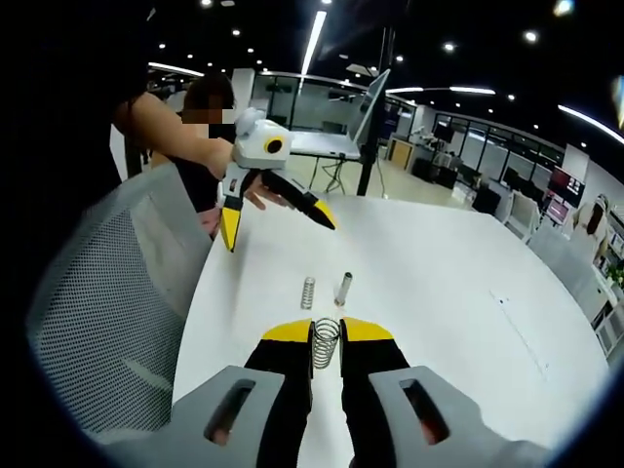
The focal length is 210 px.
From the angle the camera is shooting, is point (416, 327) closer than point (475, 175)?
Yes

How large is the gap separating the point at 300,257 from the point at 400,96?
6.506m

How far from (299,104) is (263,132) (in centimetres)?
569.6

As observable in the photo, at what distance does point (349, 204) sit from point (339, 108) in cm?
541.5

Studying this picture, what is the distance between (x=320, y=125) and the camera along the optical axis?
16.726ft

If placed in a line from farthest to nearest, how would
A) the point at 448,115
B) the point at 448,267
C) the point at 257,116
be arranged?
the point at 448,115 > the point at 448,267 > the point at 257,116

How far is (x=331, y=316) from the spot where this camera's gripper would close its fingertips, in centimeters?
15.3

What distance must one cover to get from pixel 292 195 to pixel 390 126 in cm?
604.6

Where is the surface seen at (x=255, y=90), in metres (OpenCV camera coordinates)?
(-1.768, -3.932, 4.598)

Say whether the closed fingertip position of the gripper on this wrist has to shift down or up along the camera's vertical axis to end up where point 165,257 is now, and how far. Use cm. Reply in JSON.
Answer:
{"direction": "up", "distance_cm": 2.3}

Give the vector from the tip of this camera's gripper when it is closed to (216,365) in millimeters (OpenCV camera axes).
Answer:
(-119, 89, 50)

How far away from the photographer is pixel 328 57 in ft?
12.141

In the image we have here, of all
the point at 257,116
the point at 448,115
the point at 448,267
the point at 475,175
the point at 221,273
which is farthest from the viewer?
the point at 448,115

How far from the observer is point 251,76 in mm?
4266

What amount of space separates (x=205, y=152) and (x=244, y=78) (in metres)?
6.001

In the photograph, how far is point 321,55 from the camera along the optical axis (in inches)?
142.22

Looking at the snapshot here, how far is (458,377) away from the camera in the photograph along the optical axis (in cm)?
18.1

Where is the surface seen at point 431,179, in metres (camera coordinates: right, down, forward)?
(2.715, -1.249, 4.399)

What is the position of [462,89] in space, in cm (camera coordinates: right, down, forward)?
(333.3, -331.2, 307.0)

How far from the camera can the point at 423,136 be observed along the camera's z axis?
4.364 meters

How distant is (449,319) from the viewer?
27.5cm

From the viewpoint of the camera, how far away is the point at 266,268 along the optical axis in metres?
0.328

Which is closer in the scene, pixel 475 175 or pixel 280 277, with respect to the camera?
pixel 280 277

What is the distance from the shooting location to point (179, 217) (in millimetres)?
284

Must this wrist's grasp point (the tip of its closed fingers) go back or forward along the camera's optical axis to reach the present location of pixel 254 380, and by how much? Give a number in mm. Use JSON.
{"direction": "back", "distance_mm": 73}

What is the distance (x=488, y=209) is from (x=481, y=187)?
1.895 feet

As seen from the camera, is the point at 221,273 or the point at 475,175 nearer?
the point at 221,273
